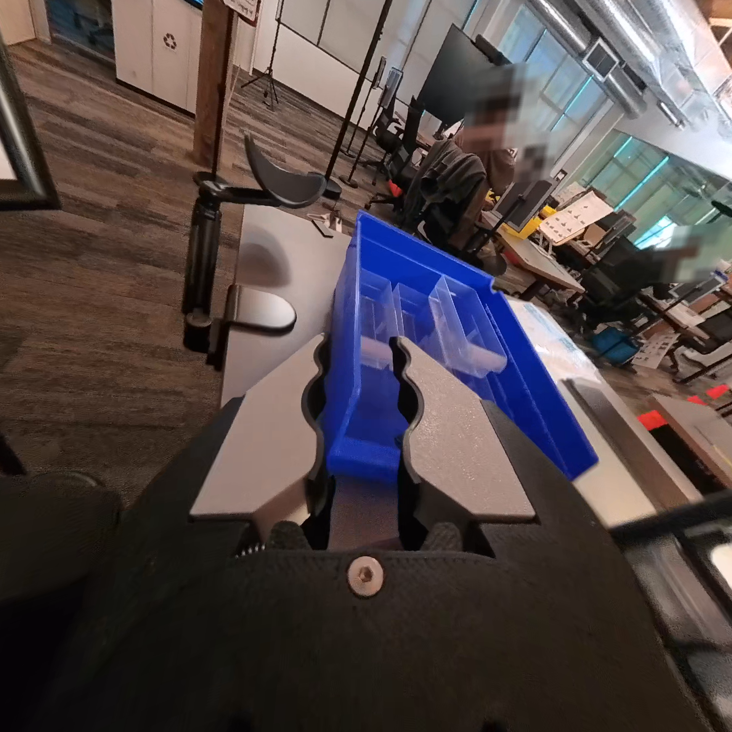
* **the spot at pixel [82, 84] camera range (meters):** 2.31
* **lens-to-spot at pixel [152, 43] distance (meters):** 2.47
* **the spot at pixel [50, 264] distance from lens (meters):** 1.23
